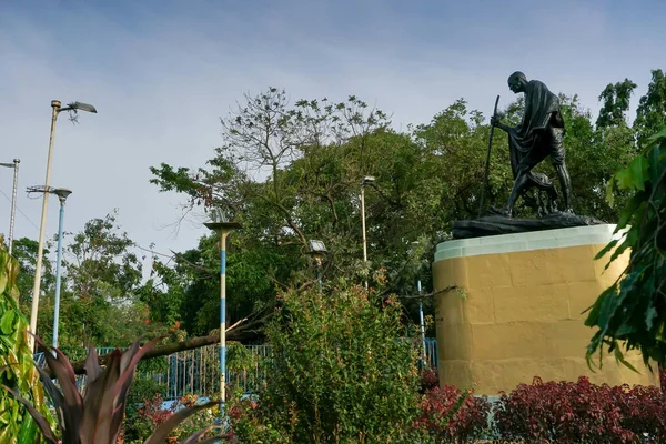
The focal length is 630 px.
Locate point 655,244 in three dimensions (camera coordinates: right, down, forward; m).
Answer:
(1.25, 0.09, 2.44)

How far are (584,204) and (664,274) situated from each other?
837 inches

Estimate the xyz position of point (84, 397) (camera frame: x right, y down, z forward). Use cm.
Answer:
(-111, 79, 282)

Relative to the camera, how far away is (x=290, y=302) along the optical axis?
6.55 meters

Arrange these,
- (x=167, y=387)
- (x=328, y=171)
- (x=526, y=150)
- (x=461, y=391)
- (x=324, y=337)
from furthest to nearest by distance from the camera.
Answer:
(x=328, y=171) → (x=167, y=387) → (x=526, y=150) → (x=461, y=391) → (x=324, y=337)

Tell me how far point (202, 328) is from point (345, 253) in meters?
8.61

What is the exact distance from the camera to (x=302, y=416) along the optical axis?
6.11 metres

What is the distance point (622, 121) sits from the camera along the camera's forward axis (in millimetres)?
23406

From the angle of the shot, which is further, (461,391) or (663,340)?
(461,391)

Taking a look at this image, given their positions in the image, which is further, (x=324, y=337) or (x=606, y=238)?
(x=606, y=238)

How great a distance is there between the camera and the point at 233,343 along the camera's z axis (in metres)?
15.2

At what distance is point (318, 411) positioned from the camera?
6.03 meters

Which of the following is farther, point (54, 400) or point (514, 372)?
point (514, 372)

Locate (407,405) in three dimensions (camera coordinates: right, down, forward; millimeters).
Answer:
(719, 1763, 6047)

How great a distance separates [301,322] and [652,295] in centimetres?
429

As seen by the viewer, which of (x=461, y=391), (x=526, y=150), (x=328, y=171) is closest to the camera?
(x=461, y=391)

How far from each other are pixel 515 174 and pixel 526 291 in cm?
244

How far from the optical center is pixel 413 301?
20.2 meters

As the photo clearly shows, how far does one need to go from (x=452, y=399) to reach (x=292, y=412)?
2.81 metres

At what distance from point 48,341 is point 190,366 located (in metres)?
7.36

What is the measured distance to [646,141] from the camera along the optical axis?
2.65 m

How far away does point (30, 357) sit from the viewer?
3.65 metres

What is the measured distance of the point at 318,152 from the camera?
2105 centimetres
